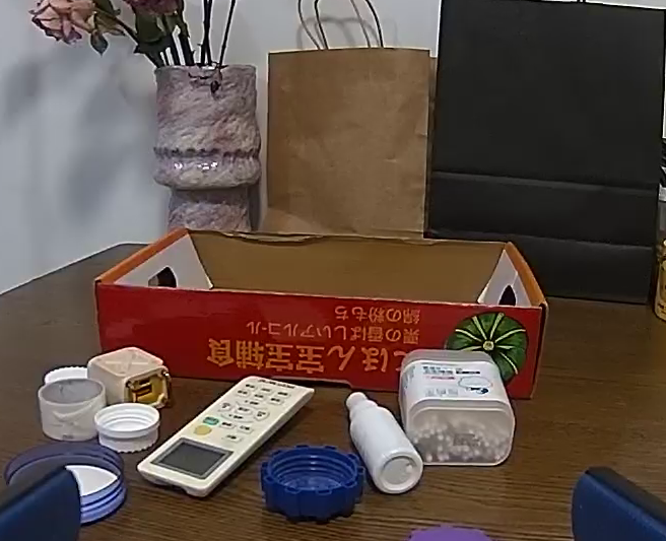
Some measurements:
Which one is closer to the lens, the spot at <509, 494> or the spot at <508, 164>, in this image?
The spot at <509, 494>
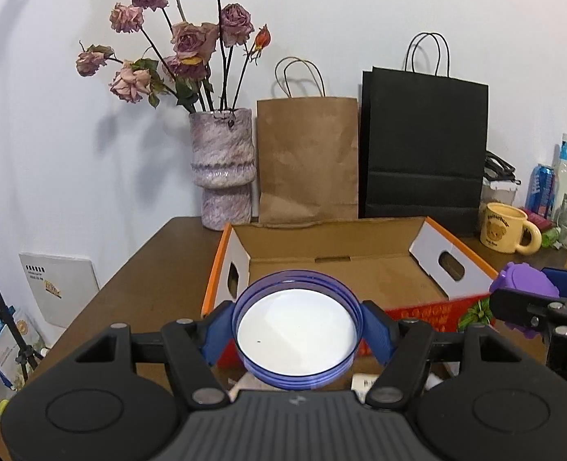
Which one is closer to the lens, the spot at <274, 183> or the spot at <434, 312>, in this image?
The spot at <434, 312>
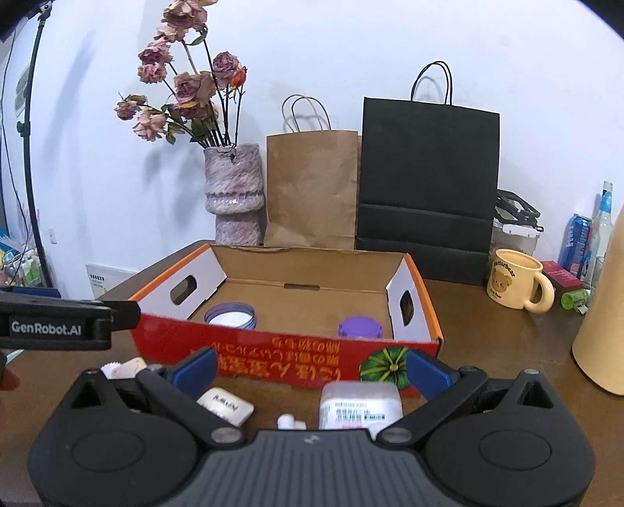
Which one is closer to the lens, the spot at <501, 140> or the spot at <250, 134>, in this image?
The spot at <501, 140>
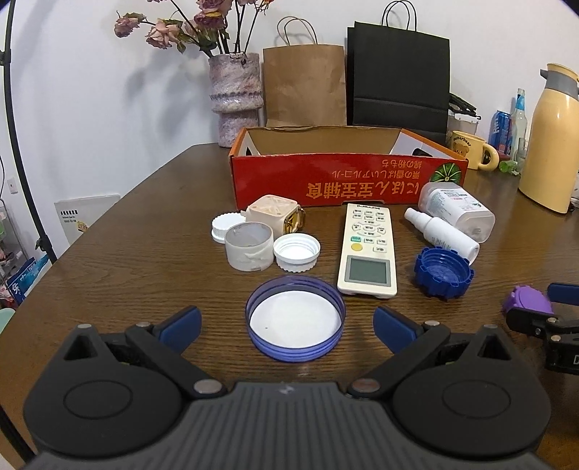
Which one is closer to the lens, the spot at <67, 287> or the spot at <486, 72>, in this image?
The spot at <67, 287>
